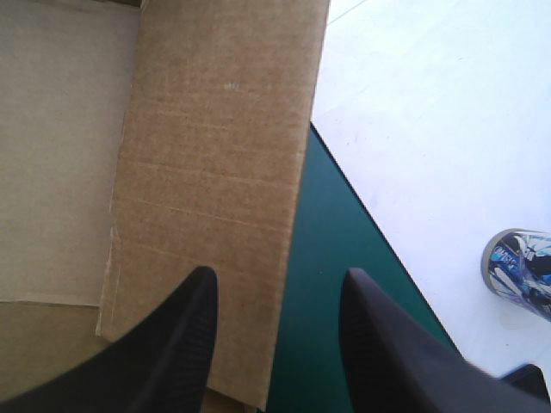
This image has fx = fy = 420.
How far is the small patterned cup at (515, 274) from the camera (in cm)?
28.6
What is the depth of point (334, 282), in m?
0.284
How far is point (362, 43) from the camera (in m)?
0.278
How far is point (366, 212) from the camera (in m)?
0.289
